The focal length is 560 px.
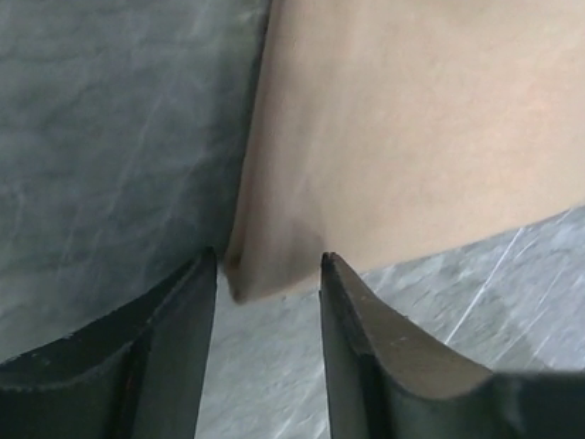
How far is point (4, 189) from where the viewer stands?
110mm

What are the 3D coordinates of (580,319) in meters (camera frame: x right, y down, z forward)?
(0.196, 0.068, 0.379)

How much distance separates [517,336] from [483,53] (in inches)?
8.54

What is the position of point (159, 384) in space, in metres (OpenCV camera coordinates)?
(-0.022, 0.027, 0.091)

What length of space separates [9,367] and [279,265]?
0.093m

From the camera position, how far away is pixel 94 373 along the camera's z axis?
67 millimetres

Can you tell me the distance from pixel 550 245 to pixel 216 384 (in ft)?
0.626

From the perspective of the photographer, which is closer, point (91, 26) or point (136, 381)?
point (136, 381)

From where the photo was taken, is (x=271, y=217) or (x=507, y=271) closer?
(x=271, y=217)

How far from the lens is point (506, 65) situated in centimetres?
16.9

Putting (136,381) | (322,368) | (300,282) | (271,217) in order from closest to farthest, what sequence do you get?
(136,381) < (271,217) < (300,282) < (322,368)

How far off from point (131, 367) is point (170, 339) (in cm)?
2.1

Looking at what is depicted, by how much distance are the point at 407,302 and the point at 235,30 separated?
145 mm

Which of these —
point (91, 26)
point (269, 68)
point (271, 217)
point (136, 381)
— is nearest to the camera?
point (136, 381)

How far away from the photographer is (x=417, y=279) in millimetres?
224

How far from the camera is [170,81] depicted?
0.388 feet

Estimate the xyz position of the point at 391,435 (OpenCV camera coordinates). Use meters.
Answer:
(0.008, 0.018, 0.048)

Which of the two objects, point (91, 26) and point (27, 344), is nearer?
point (91, 26)

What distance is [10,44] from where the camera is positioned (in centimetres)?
9.7

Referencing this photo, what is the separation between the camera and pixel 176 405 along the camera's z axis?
0.342ft

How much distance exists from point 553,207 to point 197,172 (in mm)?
169

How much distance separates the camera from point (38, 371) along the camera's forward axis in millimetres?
68

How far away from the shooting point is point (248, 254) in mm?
150
